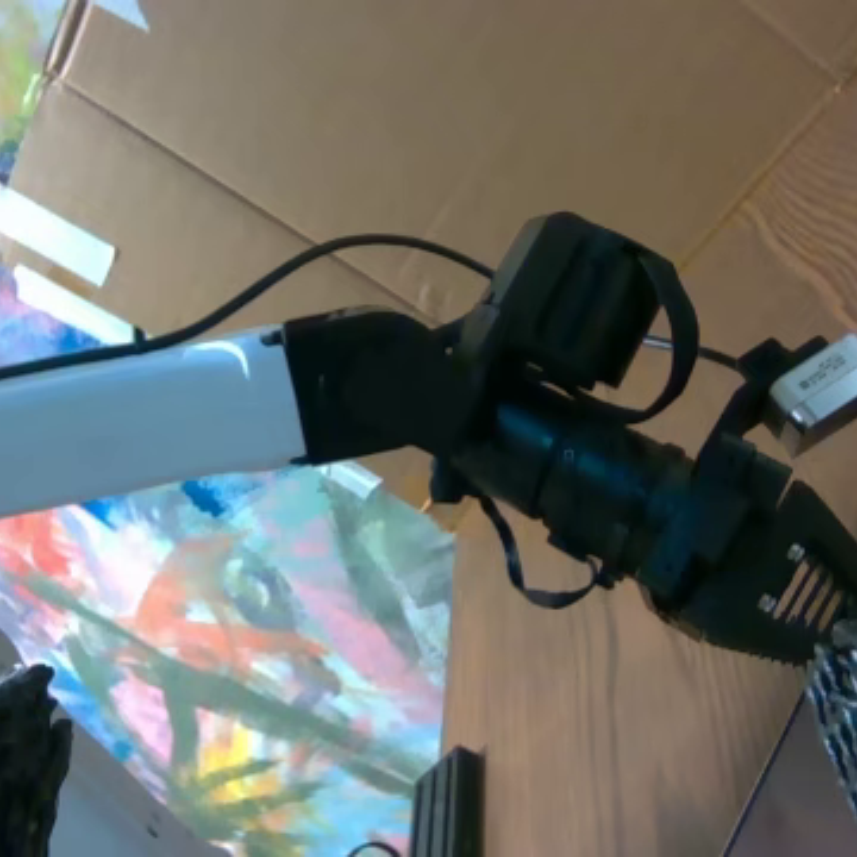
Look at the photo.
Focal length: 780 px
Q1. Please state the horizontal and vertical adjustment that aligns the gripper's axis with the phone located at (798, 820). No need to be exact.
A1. right 6 inches and down 8 inches

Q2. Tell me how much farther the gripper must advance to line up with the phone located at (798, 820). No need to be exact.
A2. approximately 6 inches

